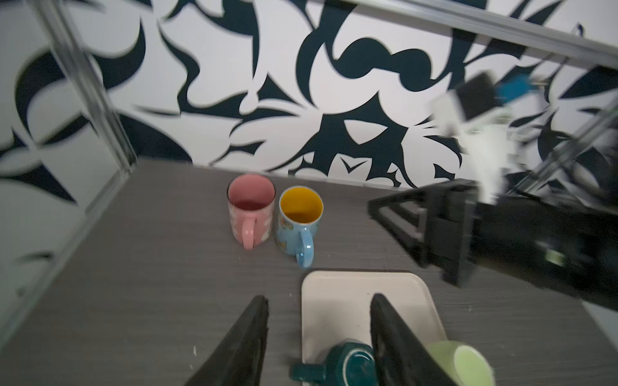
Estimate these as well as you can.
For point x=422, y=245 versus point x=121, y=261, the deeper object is point x=121, y=261.
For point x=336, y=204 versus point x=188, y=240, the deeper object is point x=336, y=204.
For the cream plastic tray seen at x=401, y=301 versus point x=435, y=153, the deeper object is point x=435, y=153.
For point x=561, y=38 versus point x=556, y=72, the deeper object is point x=556, y=72.
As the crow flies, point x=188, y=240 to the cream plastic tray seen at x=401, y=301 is 0.447 m.
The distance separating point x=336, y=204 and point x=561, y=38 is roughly 0.544 m.
